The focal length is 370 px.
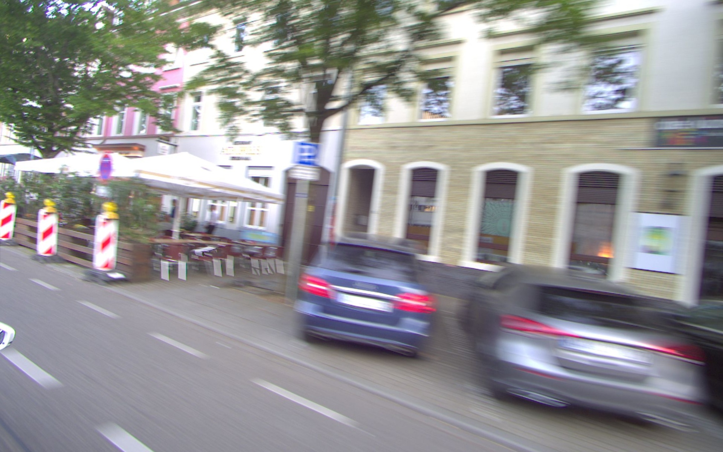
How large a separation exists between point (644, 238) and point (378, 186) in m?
6.90

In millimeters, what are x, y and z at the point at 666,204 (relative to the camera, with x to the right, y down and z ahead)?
(6546, -651, 8023)

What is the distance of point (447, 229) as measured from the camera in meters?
10.5

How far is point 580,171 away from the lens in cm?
891

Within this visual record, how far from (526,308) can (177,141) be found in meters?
17.8

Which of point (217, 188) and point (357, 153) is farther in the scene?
point (357, 153)

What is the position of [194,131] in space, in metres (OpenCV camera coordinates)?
(-7.81, -4.65, 17.16)

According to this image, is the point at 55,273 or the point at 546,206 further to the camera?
the point at 546,206

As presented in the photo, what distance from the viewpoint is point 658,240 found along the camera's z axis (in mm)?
8088

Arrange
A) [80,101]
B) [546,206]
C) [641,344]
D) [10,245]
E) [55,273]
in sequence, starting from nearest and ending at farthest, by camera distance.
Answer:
[641,344], [55,273], [546,206], [10,245], [80,101]

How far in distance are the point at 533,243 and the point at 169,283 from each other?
8.57m

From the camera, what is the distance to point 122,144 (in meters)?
19.1

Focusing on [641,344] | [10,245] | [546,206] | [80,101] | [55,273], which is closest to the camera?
[641,344]

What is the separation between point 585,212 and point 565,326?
1152cm

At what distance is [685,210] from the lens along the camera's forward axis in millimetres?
7870

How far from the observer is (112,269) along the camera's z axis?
295 inches

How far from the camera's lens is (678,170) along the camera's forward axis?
25.0 feet

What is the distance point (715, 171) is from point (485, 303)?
6.67 metres

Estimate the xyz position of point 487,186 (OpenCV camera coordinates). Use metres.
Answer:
(3.40, -1.31, 10.17)

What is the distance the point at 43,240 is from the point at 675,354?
12474 mm

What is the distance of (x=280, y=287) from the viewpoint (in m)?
8.58

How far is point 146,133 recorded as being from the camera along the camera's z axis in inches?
745

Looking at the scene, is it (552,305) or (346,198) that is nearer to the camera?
(552,305)
